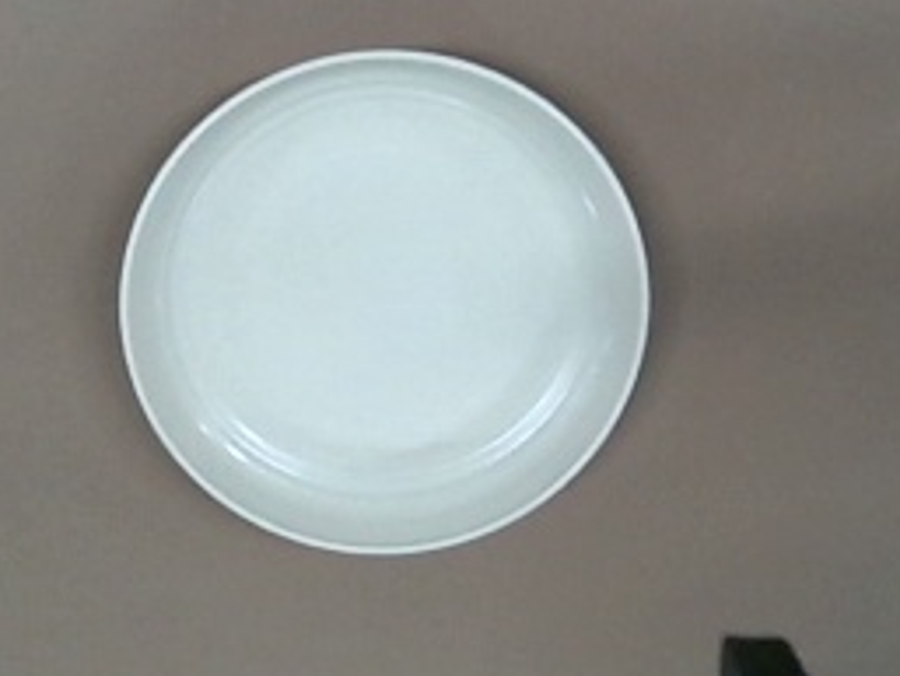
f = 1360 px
1. I'd like to know the width of the beige plate.
20.1 cm
2. How far back from the lens is the beige plate?
53.0 cm
